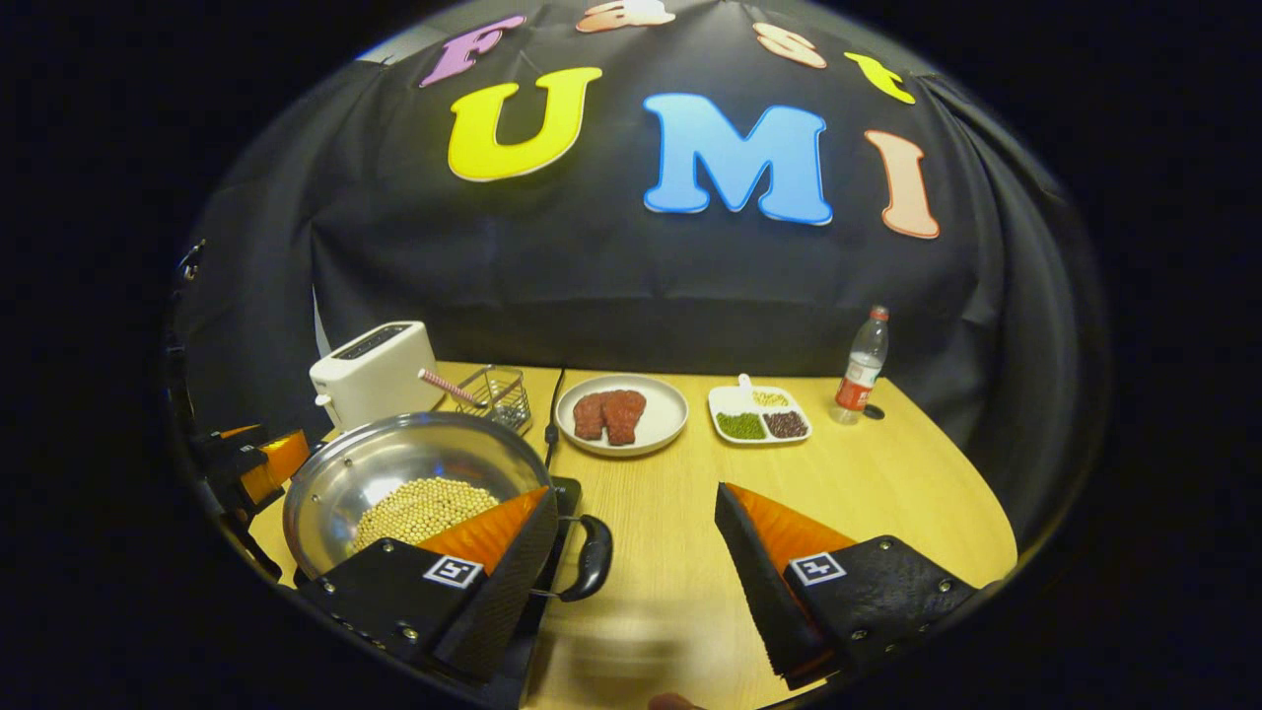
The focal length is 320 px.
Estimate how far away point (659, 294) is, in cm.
55.7
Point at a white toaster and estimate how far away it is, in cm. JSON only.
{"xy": [370, 388], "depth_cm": 31.0}
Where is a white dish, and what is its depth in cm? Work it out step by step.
Position in the image: (664, 417)
Endpoints: (555, 415), (687, 415)
Size in the image = 687 − 555 = 132 px
Real size ≈ 20.0 cm
Distance from the camera = focal length × real size ÷ size in the image = 320 × 20.0 ÷ 132 = 48.5 cm
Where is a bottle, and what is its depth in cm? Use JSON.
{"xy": [870, 348], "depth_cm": 39.5}
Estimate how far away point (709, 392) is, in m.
0.559
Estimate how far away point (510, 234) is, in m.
0.521
